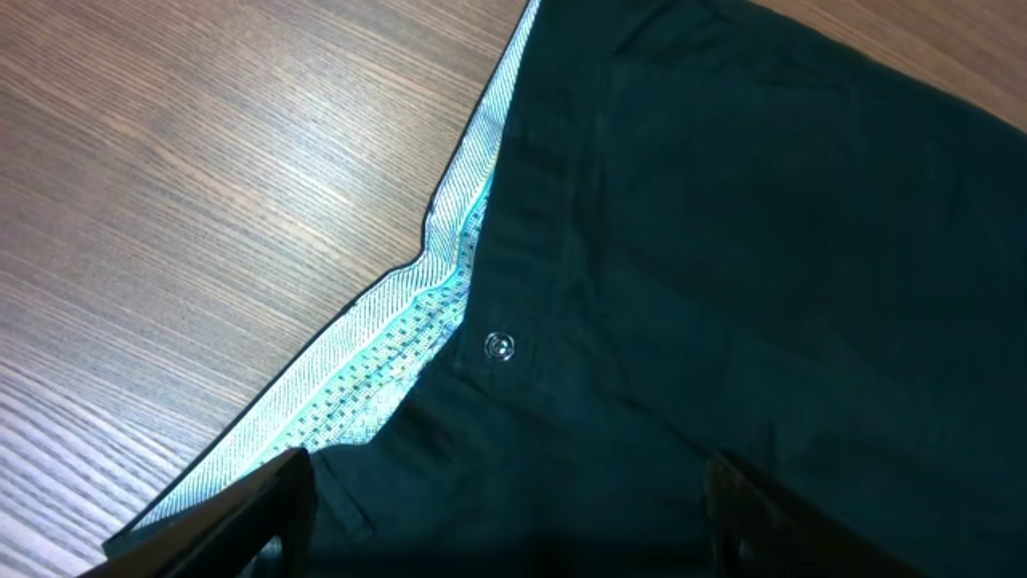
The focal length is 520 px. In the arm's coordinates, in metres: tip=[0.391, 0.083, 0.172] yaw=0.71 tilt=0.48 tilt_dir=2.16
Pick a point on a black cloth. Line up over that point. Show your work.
Black cloth: pixel (750, 280)
Where the gripper would land: (490, 359)
Error right in the image: about 0.145 m
Error up in the image: about 0.044 m
Image right, in the arm's axes = (cos(yaw), sin(yaw)) = (cos(0.71), sin(0.71)) = (0.758, 0.652)
Image up, in the arm's axes = (-sin(yaw), cos(yaw)) = (-0.652, 0.758)
Move = error right * image right + error up * image up = 0.145 * (0.758, 0.652) + 0.044 * (-0.652, 0.758) = (0.081, 0.128) m
New position = tip + move = (0.391, 0.083) + (0.081, 0.128) = (0.472, 0.211) m
Length of the move = sqrt(0.081^2 + 0.128^2) = 0.151 m
Lined up already (within 0.02 m)? 0.151 >= 0.02, so no
